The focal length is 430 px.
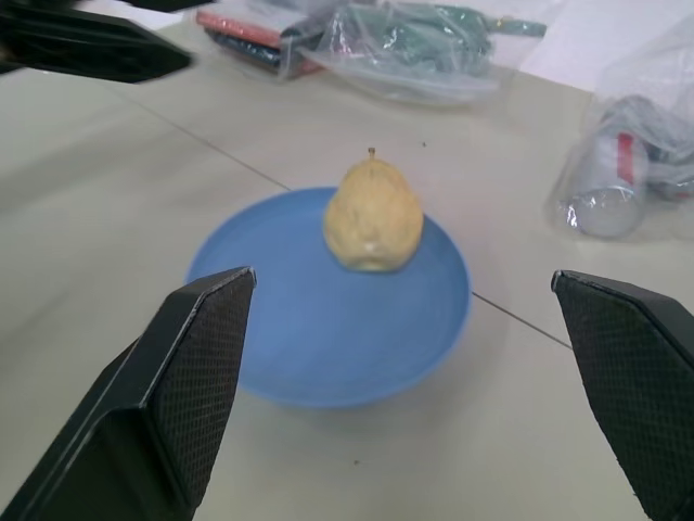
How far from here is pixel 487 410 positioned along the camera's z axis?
0.814 ft

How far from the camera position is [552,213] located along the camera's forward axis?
39.3cm

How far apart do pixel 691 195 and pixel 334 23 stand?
434mm

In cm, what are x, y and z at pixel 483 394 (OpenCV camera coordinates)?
(8.5, 8.0, 25.5)

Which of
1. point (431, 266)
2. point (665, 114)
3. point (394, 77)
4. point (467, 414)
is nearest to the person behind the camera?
point (467, 414)

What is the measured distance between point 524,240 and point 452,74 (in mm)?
280

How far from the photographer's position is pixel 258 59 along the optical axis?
1.828 ft

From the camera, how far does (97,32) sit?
0.22 metres

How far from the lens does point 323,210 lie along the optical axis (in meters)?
0.36

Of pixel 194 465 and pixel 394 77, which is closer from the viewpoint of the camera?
pixel 194 465

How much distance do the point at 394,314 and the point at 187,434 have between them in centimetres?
23.7

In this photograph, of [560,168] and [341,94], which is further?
[341,94]

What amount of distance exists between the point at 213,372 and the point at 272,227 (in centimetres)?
28.5

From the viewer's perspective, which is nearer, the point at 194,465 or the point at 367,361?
the point at 194,465

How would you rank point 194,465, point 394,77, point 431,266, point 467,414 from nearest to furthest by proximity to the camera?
point 194,465 → point 467,414 → point 431,266 → point 394,77

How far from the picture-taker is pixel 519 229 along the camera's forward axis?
1.231 ft

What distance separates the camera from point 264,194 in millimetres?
407

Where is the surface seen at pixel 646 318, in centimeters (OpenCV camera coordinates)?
(5.1, 1.0, 7.0)

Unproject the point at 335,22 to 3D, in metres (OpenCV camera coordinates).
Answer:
(-0.007, -0.303, 0.541)

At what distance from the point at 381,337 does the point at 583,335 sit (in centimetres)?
19.6

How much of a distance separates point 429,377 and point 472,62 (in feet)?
1.52

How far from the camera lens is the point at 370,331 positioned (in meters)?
0.28

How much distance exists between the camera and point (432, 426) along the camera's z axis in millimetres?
242
